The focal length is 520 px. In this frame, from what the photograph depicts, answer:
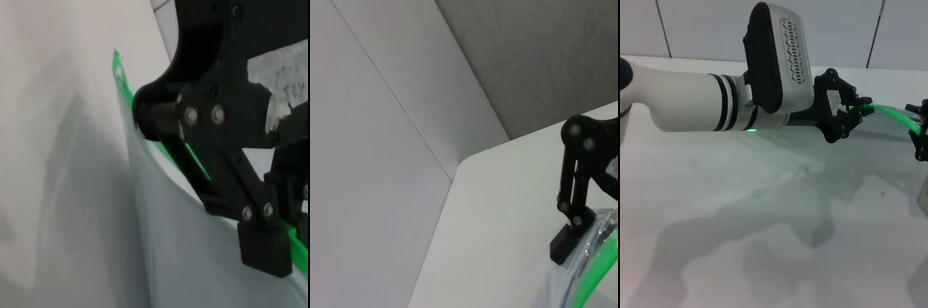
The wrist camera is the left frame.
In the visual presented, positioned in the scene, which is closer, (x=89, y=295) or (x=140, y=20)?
(x=89, y=295)

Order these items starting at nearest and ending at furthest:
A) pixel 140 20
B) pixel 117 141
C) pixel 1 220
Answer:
pixel 1 220 < pixel 117 141 < pixel 140 20

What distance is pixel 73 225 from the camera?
343 mm

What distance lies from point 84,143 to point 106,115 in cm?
4.5

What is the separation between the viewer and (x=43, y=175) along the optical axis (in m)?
0.342

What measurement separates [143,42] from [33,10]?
0.483ft

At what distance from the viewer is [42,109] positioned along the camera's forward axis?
369 mm

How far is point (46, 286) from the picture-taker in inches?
12.00

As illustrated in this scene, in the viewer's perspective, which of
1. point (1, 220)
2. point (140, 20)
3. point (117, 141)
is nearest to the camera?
point (1, 220)

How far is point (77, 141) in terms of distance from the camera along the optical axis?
1.257ft

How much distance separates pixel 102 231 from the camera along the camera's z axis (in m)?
0.361

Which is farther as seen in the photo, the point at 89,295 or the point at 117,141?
the point at 117,141

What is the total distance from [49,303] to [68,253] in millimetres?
36

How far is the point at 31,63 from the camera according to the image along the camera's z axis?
0.380 meters

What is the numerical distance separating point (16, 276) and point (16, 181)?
0.059m

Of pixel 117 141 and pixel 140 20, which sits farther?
pixel 140 20

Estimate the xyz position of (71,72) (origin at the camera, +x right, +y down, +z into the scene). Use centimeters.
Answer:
(-6.4, -6.3, 41.3)

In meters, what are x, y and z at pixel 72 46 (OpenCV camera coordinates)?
(-0.065, -0.087, 0.430)

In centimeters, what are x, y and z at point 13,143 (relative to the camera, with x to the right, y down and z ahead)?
(-8.6, -0.6, 33.4)

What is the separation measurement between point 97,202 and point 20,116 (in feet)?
0.254

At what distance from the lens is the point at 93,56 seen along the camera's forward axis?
0.448 metres

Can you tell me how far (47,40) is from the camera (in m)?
0.406

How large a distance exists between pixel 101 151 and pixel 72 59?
8.0 cm
